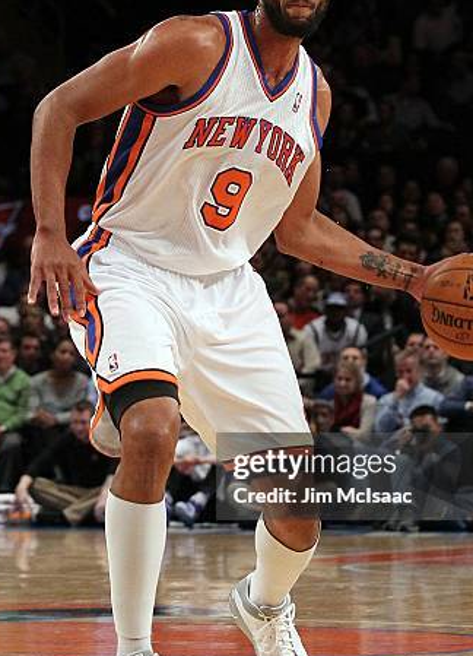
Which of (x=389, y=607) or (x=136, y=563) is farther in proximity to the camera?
(x=389, y=607)

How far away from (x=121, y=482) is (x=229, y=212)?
3.17ft

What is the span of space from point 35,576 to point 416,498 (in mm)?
4127

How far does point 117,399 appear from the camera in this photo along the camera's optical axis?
4.33 m

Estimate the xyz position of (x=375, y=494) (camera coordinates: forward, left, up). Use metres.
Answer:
(12.23, -1.03, -1.23)

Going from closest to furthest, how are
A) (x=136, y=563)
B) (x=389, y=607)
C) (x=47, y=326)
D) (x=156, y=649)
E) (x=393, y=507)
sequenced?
(x=136, y=563) → (x=156, y=649) → (x=389, y=607) → (x=393, y=507) → (x=47, y=326)

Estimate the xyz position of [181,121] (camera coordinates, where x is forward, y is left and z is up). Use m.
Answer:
(4.74, 0.16, 0.59)

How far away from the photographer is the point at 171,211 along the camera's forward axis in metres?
4.80

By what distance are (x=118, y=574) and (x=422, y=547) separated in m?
6.52

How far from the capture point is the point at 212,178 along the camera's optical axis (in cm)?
483

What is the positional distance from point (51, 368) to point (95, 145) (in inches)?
144

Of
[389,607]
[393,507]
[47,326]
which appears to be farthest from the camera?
[47,326]

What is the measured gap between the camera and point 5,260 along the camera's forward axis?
15774mm

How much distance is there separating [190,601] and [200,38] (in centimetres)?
333

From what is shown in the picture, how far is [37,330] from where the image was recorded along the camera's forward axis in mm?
14268

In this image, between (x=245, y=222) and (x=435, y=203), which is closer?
(x=245, y=222)

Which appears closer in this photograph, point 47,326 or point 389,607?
point 389,607

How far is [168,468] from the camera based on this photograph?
13.9 ft

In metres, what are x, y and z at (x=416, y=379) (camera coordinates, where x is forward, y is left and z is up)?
(12.37, -1.34, -0.38)

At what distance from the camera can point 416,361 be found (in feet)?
40.7

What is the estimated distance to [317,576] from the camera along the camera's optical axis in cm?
858

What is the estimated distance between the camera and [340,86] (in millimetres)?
17594

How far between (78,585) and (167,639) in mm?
2189
